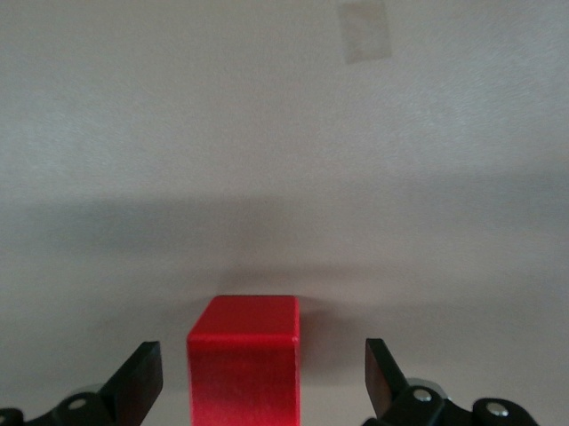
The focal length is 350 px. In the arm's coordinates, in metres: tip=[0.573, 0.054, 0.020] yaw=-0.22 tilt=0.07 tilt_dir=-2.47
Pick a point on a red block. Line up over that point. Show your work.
Red block: pixel (242, 359)
Where the gripper would land: (265, 346)
Gap right in the picture ≈ -0.008 m
Gap up in the picture ≈ 0.003 m
Picture right, in the arm's axes = (cos(yaw), sin(yaw)) = (cos(-0.22), sin(-0.22)) = (0.976, -0.218)
Picture up, in the arm's axes = (-sin(yaw), cos(yaw)) = (0.218, 0.976)
Move = gap right × picture right + gap up × picture up = -0.008 × (0.976, -0.218) + 0.003 × (0.218, 0.976) = (-0.007, 0.005) m
New position = tip + move = (0.573, 0.054) + (-0.007, 0.005) = (0.566, 0.059) m
Length of the move = √((-0.007)² + 0.005²) = 0.009 m
Lined up before the move (within 0.02 m)? 0.009 < 0.02, so yes
